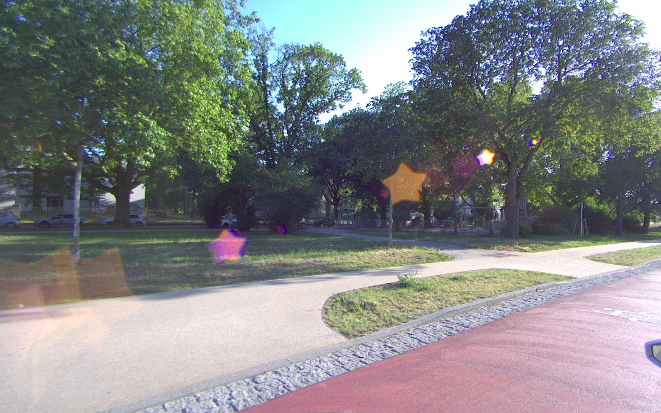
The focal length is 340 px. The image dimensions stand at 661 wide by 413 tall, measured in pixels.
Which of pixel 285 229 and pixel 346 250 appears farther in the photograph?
pixel 285 229

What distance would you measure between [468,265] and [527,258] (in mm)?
3652

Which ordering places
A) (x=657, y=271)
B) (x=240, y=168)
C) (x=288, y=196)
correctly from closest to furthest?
(x=657, y=271) → (x=288, y=196) → (x=240, y=168)

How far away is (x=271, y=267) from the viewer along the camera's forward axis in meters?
8.78

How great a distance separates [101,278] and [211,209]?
2451cm

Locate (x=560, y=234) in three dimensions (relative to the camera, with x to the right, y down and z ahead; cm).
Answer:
(1628, 173, 2425)

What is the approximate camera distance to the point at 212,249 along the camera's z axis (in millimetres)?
12909

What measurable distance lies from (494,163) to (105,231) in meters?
24.4

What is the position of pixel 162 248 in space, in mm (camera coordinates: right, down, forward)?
(-6546, 1455, 13029)

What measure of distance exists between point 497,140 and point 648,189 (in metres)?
30.9

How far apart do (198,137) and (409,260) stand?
1575 centimetres

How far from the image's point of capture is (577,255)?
13.8 m

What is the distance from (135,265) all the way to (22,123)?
3801 mm

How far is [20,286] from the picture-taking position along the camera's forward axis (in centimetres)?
604

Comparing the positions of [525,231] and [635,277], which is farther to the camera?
[525,231]

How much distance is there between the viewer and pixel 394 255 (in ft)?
38.0

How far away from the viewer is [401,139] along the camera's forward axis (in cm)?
1186

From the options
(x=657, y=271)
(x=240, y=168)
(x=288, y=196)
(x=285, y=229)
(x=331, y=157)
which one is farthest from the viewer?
(x=331, y=157)

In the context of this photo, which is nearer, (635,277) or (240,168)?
(635,277)

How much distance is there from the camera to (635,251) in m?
16.0

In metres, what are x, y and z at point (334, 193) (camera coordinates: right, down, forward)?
(0.34, -2.72, 62.96)

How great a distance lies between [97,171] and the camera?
2320 cm

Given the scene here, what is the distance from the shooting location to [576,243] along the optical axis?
1948cm
